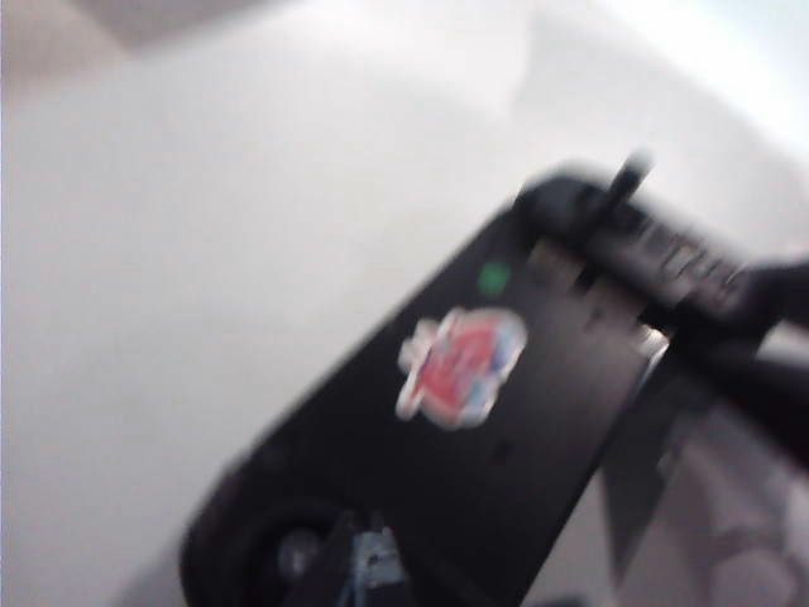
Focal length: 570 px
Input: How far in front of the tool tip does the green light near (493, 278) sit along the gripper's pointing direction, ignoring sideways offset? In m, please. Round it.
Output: 0.12 m in the pointing direction.
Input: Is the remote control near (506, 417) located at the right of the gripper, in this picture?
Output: yep
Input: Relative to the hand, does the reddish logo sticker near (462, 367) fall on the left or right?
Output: From what I can see, right.
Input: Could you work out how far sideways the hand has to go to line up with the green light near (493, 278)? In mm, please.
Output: Roughly 37 mm right for the green light near (493, 278).
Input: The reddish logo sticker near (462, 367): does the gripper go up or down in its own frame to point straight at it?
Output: In the gripper frame, pointing straight at the reddish logo sticker near (462, 367) requires the gripper to move down.
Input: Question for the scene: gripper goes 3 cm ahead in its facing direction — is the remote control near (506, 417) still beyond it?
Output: yep
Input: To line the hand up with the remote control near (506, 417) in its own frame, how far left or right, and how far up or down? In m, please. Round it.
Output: The alignment correction needed for the remote control near (506, 417) in gripper coordinates is 0.04 m right and 0.04 m down.
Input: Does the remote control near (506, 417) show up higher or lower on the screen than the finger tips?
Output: The remote control near (506, 417) is higher in the photo.
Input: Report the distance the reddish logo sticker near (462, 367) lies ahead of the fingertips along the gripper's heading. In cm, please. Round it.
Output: 9 cm along the approach axis.
